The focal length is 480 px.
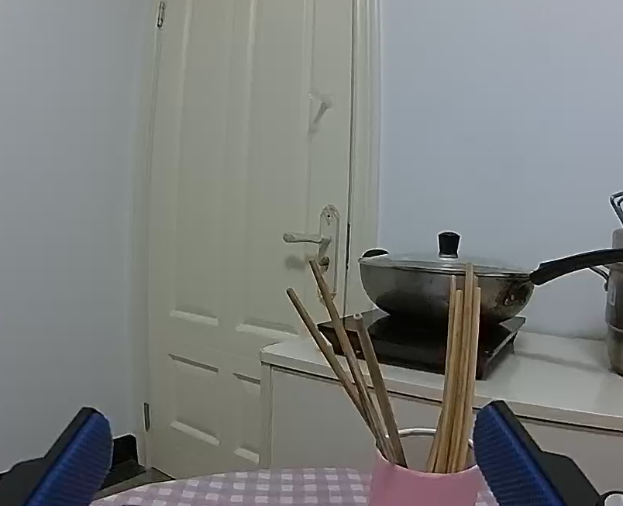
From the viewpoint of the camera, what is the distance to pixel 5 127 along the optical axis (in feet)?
4.15

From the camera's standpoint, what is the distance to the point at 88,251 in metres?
1.55

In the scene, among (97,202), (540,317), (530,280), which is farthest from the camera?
(97,202)

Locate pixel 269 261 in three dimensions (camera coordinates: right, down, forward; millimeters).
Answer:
(-119, 23, 1352)

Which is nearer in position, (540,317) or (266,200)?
(540,317)

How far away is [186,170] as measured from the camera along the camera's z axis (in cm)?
153.6

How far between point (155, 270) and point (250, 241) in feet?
1.47

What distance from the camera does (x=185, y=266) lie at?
5.051ft

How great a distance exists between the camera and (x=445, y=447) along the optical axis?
0.33 m

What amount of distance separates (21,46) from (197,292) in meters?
1.03

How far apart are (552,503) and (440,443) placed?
275 mm

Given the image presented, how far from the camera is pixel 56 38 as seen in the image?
1.37 meters

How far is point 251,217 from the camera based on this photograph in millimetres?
1383

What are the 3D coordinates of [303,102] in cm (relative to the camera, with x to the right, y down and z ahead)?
(-2.0, -41.4, 128.1)

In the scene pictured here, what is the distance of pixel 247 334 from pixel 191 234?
38.1cm

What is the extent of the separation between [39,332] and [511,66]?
1581 millimetres

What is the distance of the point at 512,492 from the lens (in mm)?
88

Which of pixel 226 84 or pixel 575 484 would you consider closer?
pixel 575 484

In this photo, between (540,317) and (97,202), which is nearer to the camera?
(540,317)

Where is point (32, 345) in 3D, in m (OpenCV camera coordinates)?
(-0.923, 0.297, 1.376)

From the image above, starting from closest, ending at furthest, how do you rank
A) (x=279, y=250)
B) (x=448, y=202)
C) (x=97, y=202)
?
(x=448, y=202)
(x=279, y=250)
(x=97, y=202)

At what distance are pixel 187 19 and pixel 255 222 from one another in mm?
822

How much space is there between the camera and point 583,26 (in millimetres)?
868
